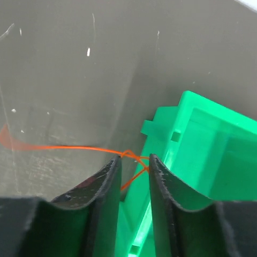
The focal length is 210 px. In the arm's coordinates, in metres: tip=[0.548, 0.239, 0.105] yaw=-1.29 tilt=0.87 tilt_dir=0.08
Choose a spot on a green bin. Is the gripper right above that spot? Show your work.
Green bin: pixel (226, 145)
Where the gripper would land: (118, 147)
Gap right in the picture ≈ 0.130 m
Gap up in the picture ≈ 0.000 m
Picture right, in the arm's axes = (cos(yaw), sin(yaw)) = (cos(-1.29), sin(-1.29)) = (0.277, -0.961)
Picture up, in the arm's axes = (-sin(yaw), cos(yaw)) = (0.961, 0.277)
Move = gap right · picture right + gap up · picture up = 0.130 · (0.277, -0.961) + 0.000 · (0.961, 0.277) = (0.036, -0.125) m
Target = tip + move = (0.548, 0.239) + (0.036, -0.125) = (0.584, 0.114) m
Distance to move = √(0.036² + (-0.125)²) = 0.130 m
Lined up (within 0.02 m)? 0.130 ≥ 0.02, so no
